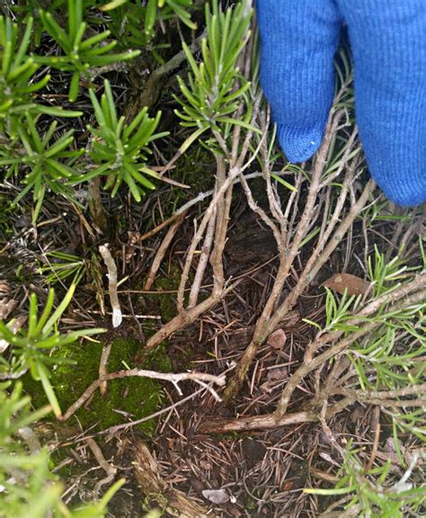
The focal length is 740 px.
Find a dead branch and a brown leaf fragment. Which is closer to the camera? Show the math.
Dead branch: pixel (147, 374), depth ≈ 23.2 cm
Brown leaf fragment: pixel (346, 283), depth ≈ 28.0 cm
Depths: 23.2 < 28.0
Answer: dead branch
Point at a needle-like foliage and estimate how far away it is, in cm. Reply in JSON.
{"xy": [121, 146], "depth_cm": 21.0}
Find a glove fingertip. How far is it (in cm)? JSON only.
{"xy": [300, 140], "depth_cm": 24.2}
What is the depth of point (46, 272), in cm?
27.9
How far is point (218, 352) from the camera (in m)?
0.289
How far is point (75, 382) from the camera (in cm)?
27.7
